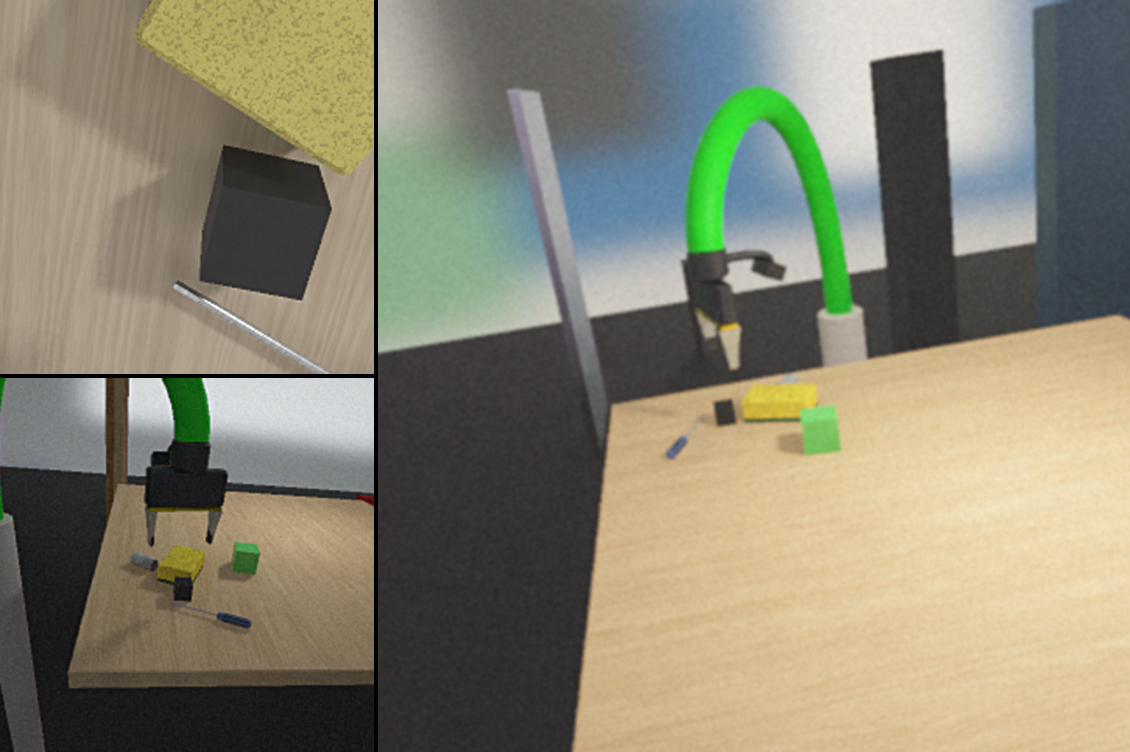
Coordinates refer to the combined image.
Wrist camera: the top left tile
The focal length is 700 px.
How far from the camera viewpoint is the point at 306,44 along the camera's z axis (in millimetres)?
166

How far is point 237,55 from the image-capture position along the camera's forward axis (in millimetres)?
168

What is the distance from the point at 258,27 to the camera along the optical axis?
16.5 cm

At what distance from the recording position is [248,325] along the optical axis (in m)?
0.232

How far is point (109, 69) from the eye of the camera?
20.8cm

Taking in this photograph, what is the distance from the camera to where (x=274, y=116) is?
17.4cm

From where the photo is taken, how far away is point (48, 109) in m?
0.214

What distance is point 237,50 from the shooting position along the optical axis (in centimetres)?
16.7
